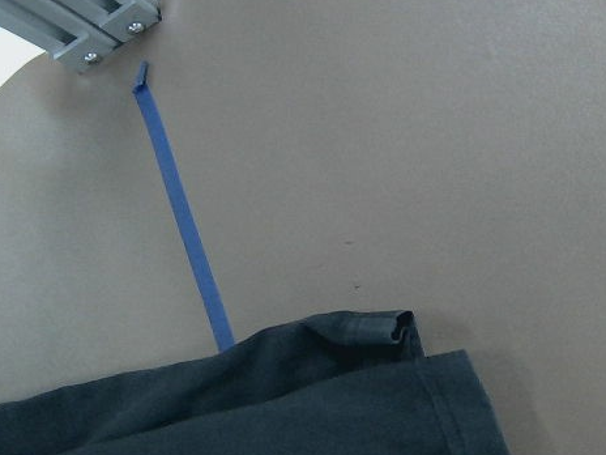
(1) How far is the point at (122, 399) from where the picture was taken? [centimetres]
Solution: around 31.8 centimetres
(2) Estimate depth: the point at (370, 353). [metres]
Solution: around 0.267 metres
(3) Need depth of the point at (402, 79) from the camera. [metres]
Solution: around 0.286 metres
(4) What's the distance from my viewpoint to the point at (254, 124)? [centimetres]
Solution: around 31.6 centimetres
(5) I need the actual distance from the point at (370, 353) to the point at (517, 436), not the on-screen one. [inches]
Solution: around 2.7 inches
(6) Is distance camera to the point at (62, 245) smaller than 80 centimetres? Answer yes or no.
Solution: yes
